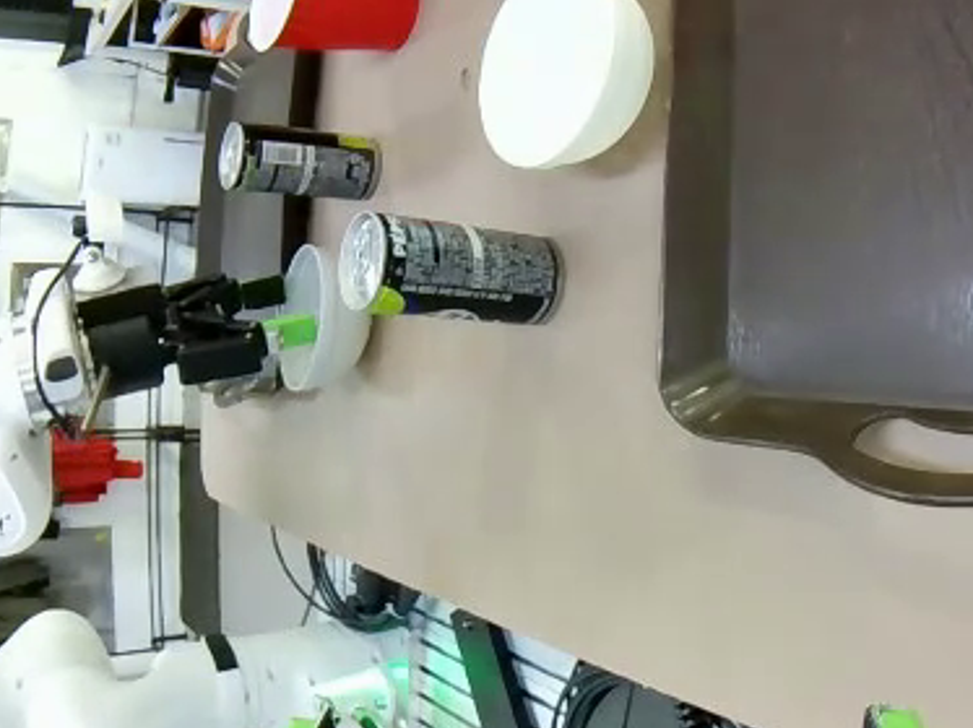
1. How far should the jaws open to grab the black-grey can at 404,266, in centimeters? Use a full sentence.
Side to side, the width of the black-grey can at 404,266 is about 4.9 centimetres.
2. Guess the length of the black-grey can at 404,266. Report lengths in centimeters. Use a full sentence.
The overall length of the black-grey can at 404,266 works out to 12.1 centimetres.
